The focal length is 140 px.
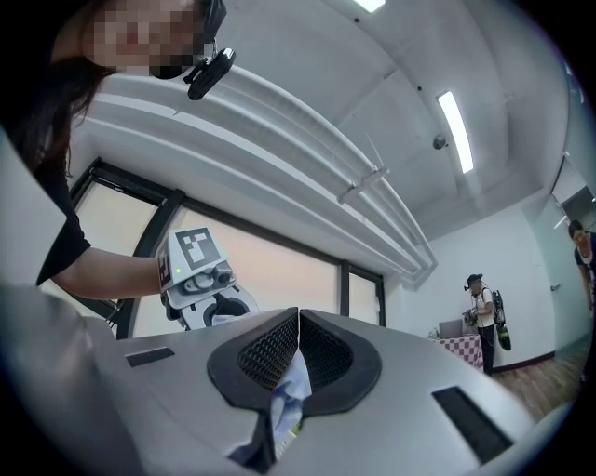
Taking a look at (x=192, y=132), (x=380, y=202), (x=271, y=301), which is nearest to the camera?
(x=192, y=132)

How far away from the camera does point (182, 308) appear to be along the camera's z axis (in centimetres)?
12.7

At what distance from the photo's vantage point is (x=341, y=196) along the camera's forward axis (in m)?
0.99

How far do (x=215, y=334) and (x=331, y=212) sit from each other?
1.23 m

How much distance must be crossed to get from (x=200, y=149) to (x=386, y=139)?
6.982 feet

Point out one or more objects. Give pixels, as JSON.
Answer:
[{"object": "cloth", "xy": [289, 395]}]

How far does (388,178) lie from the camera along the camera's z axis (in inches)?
78.90

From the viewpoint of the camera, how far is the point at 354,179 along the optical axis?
0.93m

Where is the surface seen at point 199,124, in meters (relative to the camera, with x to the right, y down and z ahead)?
(-0.606, -0.697, 0.605)

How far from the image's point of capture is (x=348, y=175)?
3.021 feet

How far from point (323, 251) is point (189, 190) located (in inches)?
49.39

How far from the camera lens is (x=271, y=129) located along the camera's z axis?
639 millimetres

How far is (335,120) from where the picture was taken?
4.425 ft

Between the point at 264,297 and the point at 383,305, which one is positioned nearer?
the point at 264,297

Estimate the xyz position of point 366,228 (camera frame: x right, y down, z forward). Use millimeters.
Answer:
(680, -108, 1359)

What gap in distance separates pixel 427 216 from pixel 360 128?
7.623ft

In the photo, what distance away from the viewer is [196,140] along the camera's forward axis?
667mm

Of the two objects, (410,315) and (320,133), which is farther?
(410,315)
